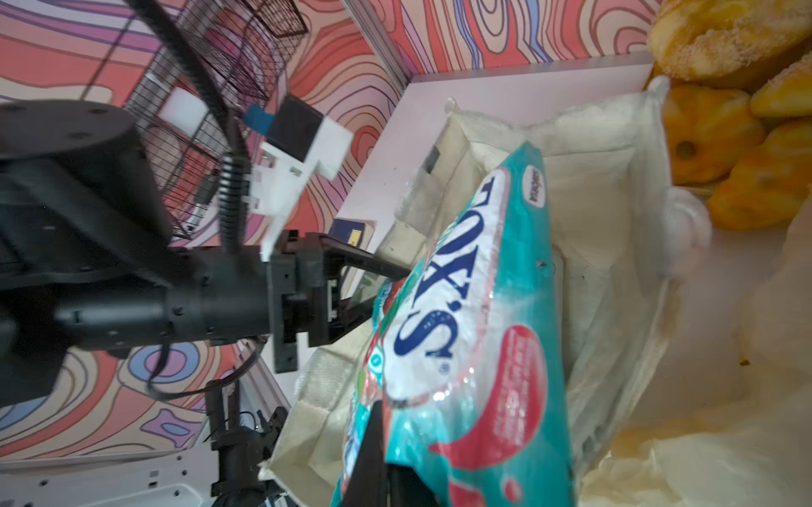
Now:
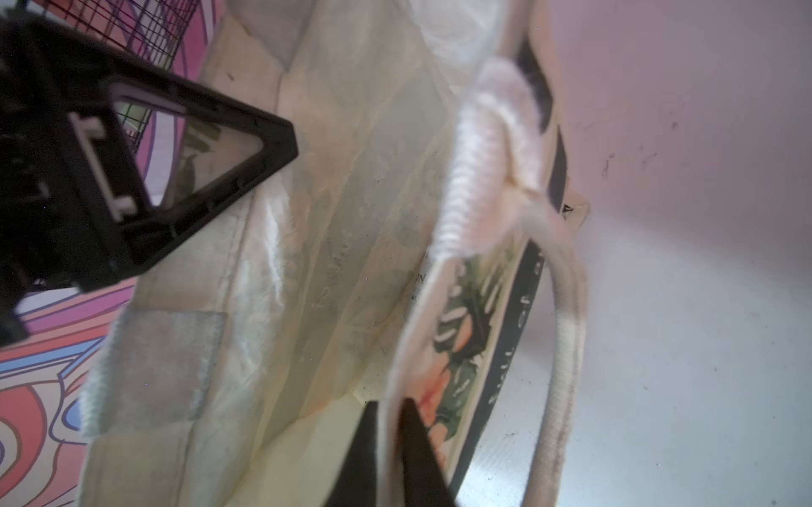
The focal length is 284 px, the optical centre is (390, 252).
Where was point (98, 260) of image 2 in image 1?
moved
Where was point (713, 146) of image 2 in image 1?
hidden
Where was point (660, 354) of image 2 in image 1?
hidden
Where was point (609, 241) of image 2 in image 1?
hidden
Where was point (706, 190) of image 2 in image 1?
hidden
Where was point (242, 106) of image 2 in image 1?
moved
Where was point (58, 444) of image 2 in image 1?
[119, 386]
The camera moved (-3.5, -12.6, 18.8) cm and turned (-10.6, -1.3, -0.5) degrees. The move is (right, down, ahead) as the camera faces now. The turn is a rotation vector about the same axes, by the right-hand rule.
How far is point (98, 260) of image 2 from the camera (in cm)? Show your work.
Match in image 1: it moved, so can't triangulate
Depth ≈ 8.2 cm
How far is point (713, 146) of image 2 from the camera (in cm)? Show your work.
Match in image 1: hidden, so can't triangulate
Depth ≈ 21.8 cm
